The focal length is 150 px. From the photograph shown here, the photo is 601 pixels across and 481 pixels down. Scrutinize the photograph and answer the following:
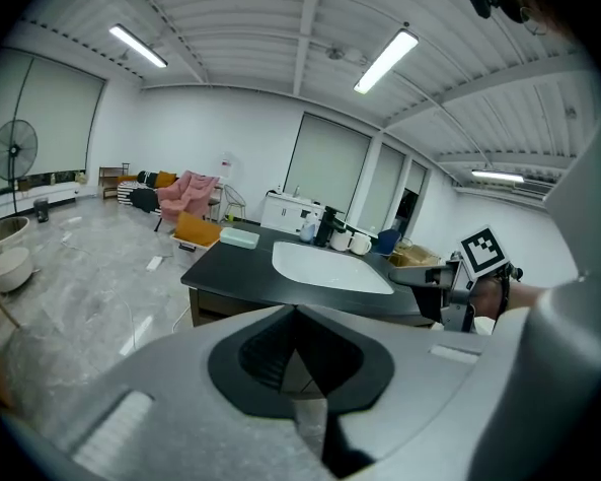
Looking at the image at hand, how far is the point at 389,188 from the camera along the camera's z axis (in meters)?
3.311

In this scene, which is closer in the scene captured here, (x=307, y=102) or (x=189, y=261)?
(x=189, y=261)

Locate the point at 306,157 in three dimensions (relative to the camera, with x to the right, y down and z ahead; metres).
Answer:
(0.135, -1.701, 2.897)

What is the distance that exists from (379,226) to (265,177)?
2.948 metres

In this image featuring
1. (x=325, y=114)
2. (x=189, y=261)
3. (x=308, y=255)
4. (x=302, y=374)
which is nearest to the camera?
(x=302, y=374)

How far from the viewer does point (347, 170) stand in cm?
309.5

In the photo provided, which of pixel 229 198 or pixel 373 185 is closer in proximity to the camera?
pixel 229 198

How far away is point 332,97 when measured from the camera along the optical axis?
7.368ft

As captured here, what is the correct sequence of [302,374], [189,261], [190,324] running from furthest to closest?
[189,261] > [190,324] > [302,374]

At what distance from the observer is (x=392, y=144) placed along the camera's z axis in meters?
2.841

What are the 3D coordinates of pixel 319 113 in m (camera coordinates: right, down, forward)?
(0.418, -2.594, 2.548)

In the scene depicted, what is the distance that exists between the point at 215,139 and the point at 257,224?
6.420 feet

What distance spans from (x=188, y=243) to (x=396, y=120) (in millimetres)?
3730

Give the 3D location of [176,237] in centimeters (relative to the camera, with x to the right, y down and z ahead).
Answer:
(-115.5, -1.2, 119.1)

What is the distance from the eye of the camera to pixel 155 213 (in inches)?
80.92

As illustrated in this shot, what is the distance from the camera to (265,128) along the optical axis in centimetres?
250.7

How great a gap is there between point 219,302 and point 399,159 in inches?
171.66

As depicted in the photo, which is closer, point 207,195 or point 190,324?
point 190,324

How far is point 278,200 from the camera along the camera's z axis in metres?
2.532

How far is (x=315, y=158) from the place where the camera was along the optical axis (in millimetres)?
2926

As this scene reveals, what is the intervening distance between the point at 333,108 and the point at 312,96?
1.512 ft

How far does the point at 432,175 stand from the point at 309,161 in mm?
3252

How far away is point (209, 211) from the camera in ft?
7.953
